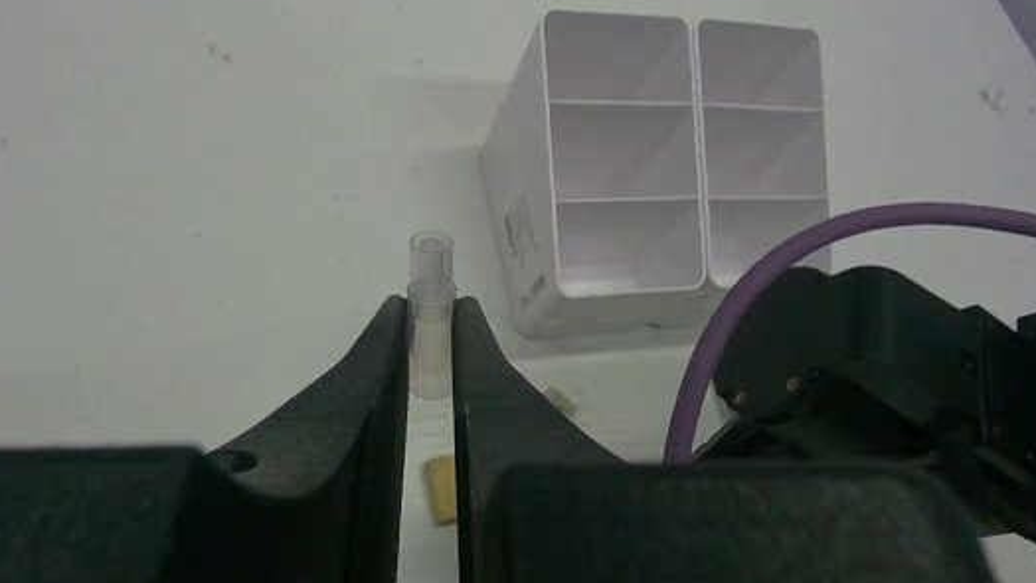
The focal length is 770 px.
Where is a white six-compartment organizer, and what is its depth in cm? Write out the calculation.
Location: (655, 153)
Endpoints: (485, 176), (825, 161)
Apparent size = √((825 − 485)² + (176 − 161)²) = 340 px
Actual size ≈ 21.3 cm
Depth = focal length × actual size ÷ apparent size = 770 × 21.3 ÷ 340 = 48.2 cm
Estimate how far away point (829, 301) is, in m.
0.24
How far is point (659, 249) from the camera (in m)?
0.48
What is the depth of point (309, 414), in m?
0.09
